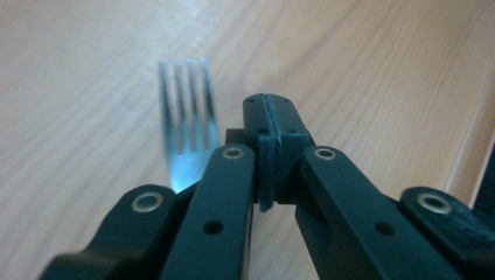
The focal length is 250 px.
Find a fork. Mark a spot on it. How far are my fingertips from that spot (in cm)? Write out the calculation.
Where the fingertips would meet: at (258, 129), depth ≈ 10.8 cm
Fork: at (189, 125), depth ≈ 11.9 cm
Forward = object depth − fingertip depth = 11.9 − 10.8 = 1.1 cm
Right of the fingertips ≈ -3.2 cm
Down from the fingertips ≈ -0.2 cm
Straight-line distance = √(forward² + right² + down²) = √(1.1² + (-3.2)² + (-0.2)²) = 3.4 cm
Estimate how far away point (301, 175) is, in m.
0.082
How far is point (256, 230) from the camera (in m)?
0.121
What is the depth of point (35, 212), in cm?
9.7
